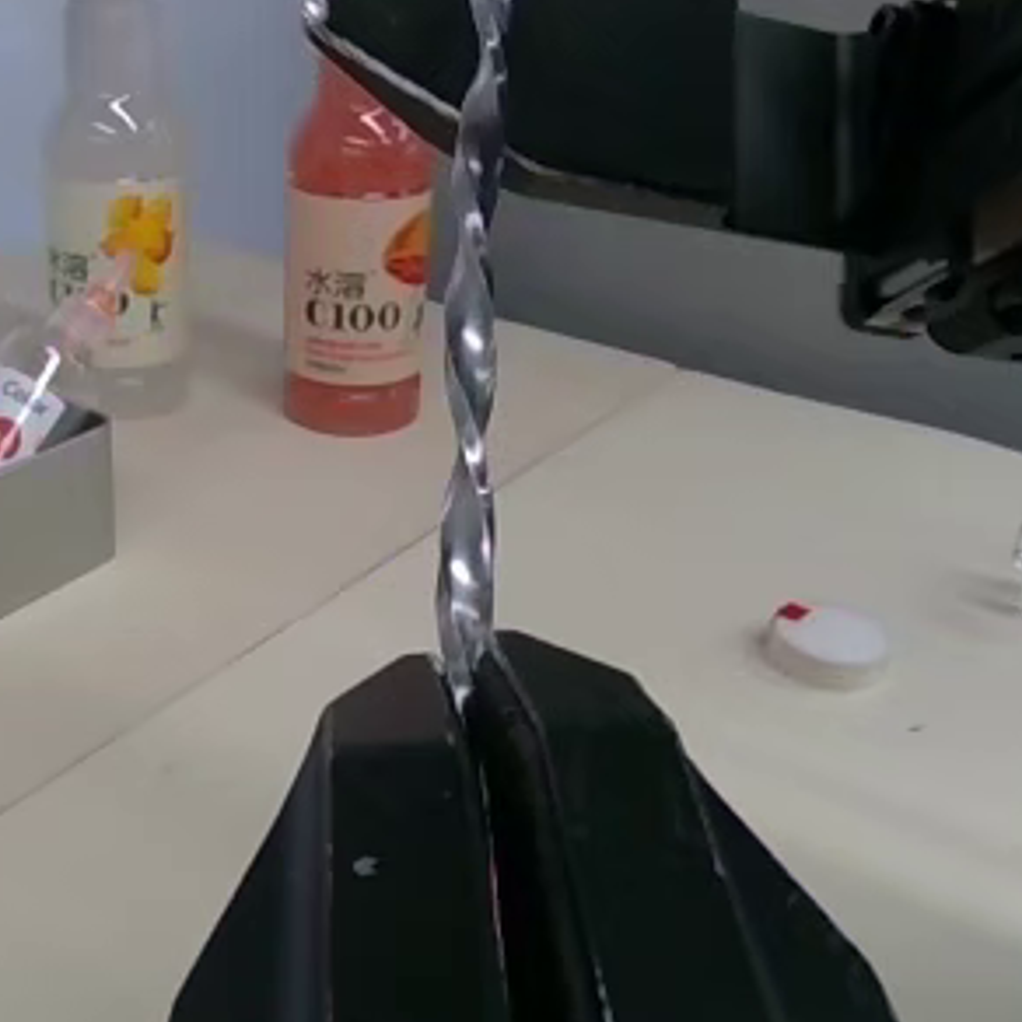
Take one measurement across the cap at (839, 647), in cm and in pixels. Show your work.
Real span ≈ 3.9 cm
Edge pixels: (765, 640), (887, 653)
Span in pixels = √((887 − 765)² + (653 − 640)²) = 123 px
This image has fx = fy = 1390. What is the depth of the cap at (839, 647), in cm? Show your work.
Depth = focal length × real span ÷ span in pixels = 1390 × 3.9 ÷ 123 = 44.1 cm
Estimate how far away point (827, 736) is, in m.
0.423
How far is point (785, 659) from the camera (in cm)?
45.3
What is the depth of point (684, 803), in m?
0.071
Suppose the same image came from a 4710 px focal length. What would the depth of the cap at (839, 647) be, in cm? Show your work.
Depth = focal length × real span ÷ span in pixels = 4710 × 3.9 ÷ 123 = 149.3 cm
